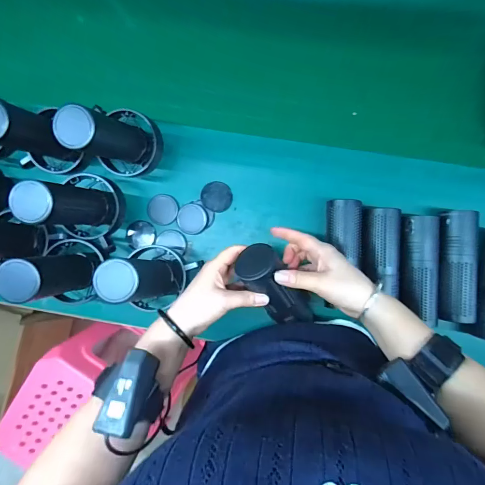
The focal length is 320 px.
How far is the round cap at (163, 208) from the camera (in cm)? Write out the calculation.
Edge pixels: (147, 209), (179, 209)
Physical span ~ 5.5 cm
Span in pixels = 179 - 147 = 32 px
Depth = focal length * physical span / span in pixels = 320 * 5.5 / 32 = 55.0 cm
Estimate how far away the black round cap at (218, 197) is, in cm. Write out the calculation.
Edge pixels: (200, 197), (233, 197)
Physical span ~ 5.5 cm
Span in pixels = 233 - 200 = 33 px
Depth = focal length * physical span / span in pixels = 320 * 5.5 / 33 = 53.3 cm
